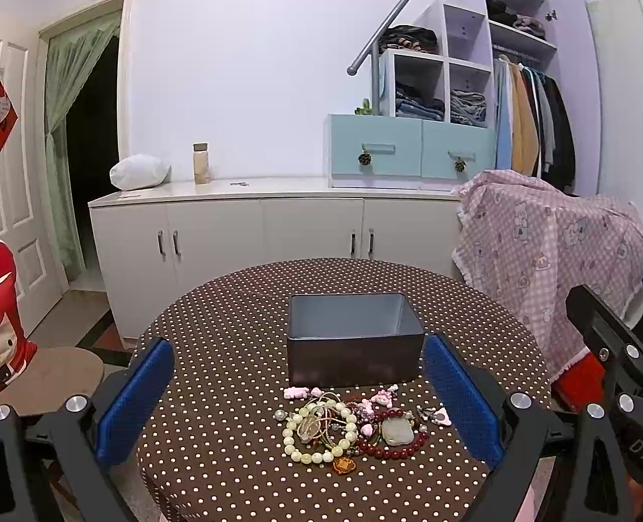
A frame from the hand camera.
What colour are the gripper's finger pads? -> Blue
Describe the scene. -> A round table with a dotted cloth stands in a room, with an open box and a pile of beaded jewellery on it. Behind it are a long low cabinet, shelves of folded clothes and some hanging garments. A doorway with a curtain is on the left, and two gripper arms reach in from the sides.
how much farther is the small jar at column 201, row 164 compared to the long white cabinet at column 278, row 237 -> 195 millimetres
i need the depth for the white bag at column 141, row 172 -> 1266 millimetres
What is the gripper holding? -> The gripper is not holding anything.
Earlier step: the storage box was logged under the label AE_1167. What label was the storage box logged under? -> The storage box was logged under the label AE_1167.
